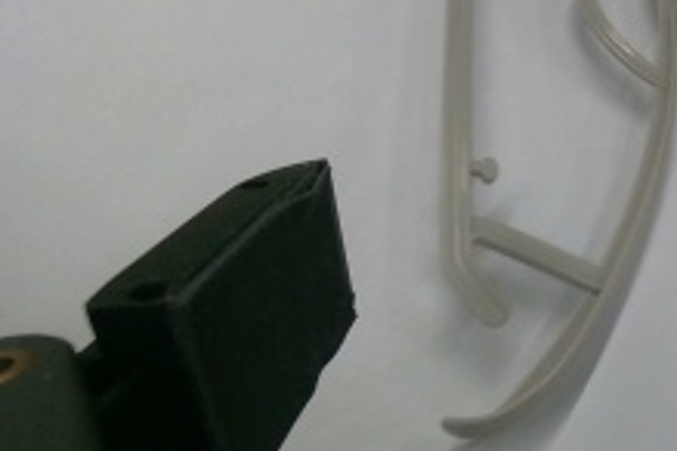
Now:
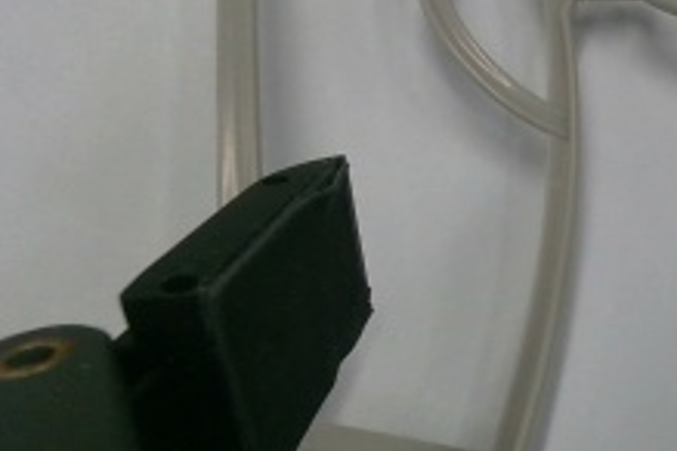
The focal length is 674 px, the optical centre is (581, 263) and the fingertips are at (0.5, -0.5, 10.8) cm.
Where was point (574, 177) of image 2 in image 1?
[670, 119]
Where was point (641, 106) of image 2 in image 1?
out of view
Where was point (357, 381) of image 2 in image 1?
[515, 213]
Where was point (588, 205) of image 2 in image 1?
out of view
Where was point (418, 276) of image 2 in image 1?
[556, 168]
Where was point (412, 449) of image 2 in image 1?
[551, 250]
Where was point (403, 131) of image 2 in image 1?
[552, 80]
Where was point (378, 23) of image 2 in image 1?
[542, 10]
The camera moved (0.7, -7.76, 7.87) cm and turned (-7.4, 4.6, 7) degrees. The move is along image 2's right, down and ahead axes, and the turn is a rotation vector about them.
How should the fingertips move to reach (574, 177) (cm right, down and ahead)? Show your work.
In image 1: (670, 119)
Lens distortion: small
Corrected for the turn = (670, 119) rotated by (7.4, -4.6, -7) degrees = (594, 19)
Shift in y = 19 - 177 = -158 px
Pixels from centre = 19 - 263 = -244 px
Depth = (focal length · move down - pixels from centre · move ahead) / shift = (674 · (-7.76) - (-244) · 7.87) / (-158) = (-5230.24 - (-1920.28)) / (-158) = -3309.96 / (-158) = 20.9 cm
Right of the camera = (x - centre x) · depth / focal length = (574 - 581) · 20.9 / 674 = -0.2 cm
Down from the camera = (y - centre y) · depth / focal length = (177 - 263) · 20.9 / 674 = -2.7 cm
Offset = (right, down, depth) - fingertips = (-0.2, -2.7, 20.9) - (0.5, -0.5, 10.8) = (-0.7, -2.2, 10.1) cm
Would the fingertips close on that exact spot? no
